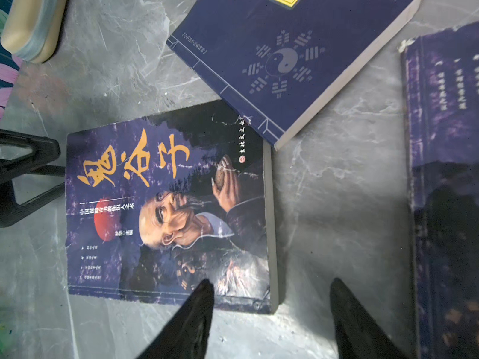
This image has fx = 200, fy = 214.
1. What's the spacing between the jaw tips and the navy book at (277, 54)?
0.147 m
